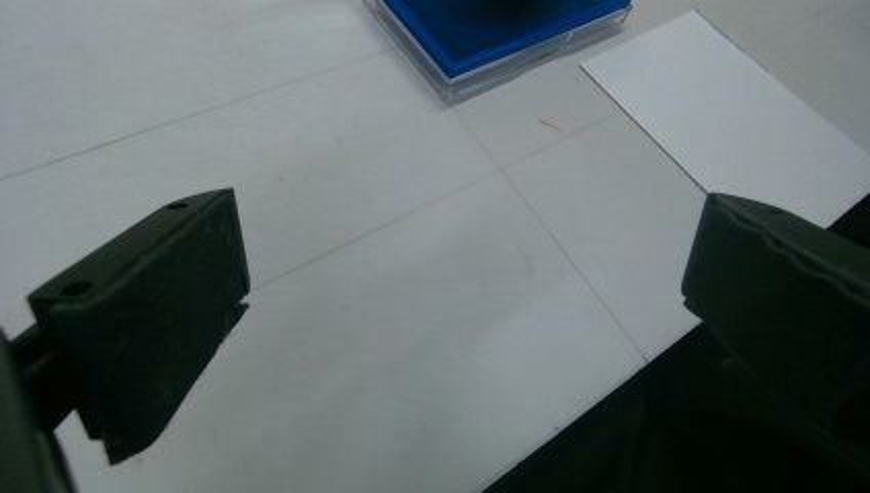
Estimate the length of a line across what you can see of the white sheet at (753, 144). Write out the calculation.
Actual size ~ 14.8 cm
Edges: (627, 41), (838, 214)
Size in the image = sqrt((838 - 627)**2 + (214 - 41)**2) = 273 px
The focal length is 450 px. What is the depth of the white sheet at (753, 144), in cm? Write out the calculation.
Distance = focal length * actual size / size in the image = 450 * 14.8 / 273 = 24.4 cm
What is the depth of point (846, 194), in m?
0.239
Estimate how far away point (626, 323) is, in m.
0.189
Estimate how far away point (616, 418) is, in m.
0.172
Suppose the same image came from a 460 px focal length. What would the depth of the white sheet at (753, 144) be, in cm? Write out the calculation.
Distance = focal length * actual size / size in the image = 460 * 14.8 / 273 = 24.9 cm
